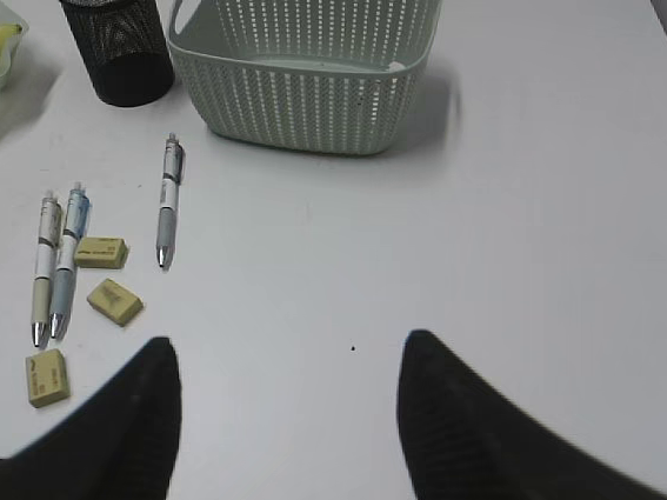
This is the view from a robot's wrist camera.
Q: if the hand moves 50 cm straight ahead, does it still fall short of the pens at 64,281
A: No
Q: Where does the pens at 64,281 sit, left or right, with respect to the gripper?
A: left
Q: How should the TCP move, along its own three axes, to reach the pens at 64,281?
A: 15.4 cm to the left, 10.8 cm down and 26.8 cm forward
